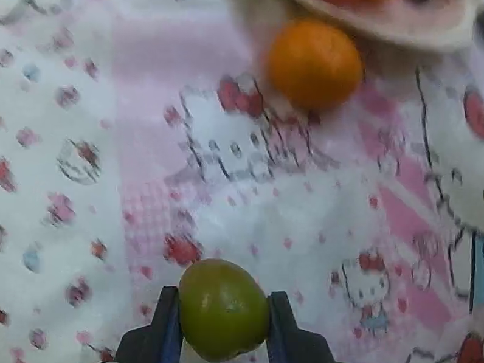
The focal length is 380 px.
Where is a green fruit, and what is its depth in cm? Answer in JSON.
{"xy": [225, 317], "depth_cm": 10.4}
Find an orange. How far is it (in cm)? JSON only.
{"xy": [312, 61], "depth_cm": 15.0}
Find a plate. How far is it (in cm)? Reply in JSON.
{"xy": [441, 23], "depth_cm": 19.3}
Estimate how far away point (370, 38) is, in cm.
18.9
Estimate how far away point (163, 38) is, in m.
0.165
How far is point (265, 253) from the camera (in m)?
0.155
